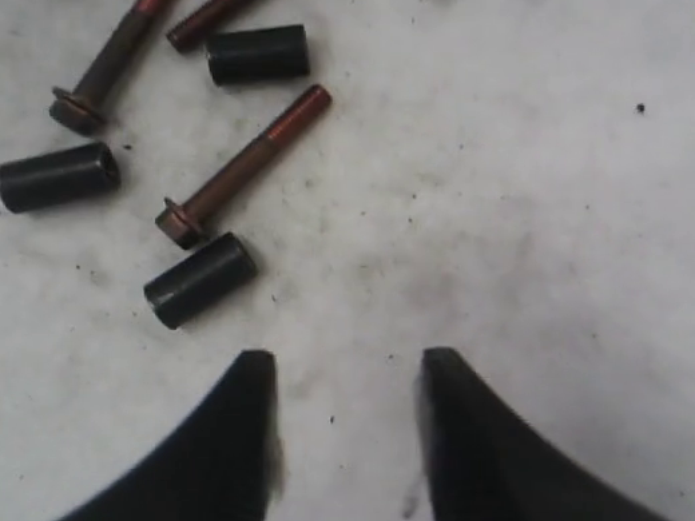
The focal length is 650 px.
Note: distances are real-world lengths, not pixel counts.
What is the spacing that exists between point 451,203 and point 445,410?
0.478ft

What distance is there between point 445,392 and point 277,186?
0.145 meters

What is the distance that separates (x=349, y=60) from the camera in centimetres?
23.6

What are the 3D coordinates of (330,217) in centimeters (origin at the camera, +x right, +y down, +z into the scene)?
(-0.6, -1.5, 23.1)

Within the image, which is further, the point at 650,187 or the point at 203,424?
the point at 650,187

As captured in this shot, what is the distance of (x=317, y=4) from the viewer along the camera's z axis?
23.7 cm

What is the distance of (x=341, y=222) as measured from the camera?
231 mm

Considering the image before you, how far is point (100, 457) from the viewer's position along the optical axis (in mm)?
222

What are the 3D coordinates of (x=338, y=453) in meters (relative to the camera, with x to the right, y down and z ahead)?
(-0.003, 0.064, 0.225)

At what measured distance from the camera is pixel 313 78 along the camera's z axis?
23.5 cm

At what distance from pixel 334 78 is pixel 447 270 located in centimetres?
8.1

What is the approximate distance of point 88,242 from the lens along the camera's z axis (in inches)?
8.96

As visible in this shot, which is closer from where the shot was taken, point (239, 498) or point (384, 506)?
point (239, 498)

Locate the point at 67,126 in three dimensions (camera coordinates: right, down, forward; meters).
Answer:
(-0.095, -0.046, 0.222)

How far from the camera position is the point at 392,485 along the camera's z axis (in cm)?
22.5

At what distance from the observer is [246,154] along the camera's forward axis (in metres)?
0.223

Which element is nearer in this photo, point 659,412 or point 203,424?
point 203,424

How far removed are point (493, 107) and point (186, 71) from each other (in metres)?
0.113

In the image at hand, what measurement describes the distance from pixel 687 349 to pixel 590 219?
55mm

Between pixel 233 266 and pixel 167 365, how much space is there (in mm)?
42

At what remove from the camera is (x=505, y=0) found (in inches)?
9.44
